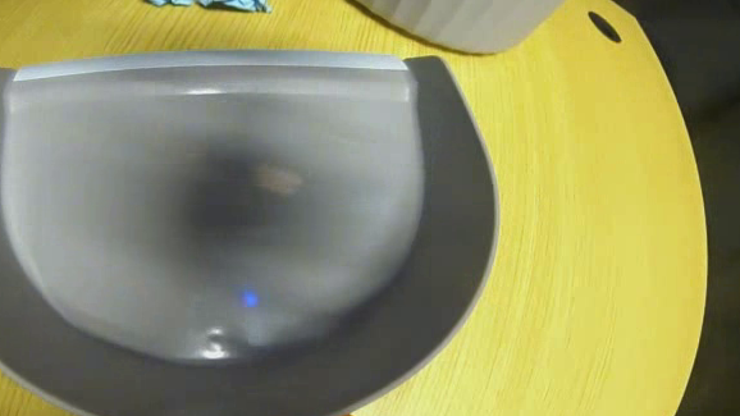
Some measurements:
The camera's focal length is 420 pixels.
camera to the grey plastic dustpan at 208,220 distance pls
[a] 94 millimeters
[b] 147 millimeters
b
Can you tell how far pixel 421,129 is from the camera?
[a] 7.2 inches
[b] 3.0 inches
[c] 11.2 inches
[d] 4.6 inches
a
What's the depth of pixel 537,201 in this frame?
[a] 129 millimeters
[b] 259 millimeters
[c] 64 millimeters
b
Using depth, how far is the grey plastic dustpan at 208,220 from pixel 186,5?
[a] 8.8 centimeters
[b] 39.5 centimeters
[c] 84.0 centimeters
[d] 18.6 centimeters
d
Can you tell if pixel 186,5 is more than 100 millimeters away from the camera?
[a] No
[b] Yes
b
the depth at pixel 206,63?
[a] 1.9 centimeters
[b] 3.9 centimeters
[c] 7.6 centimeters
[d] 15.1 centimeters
d
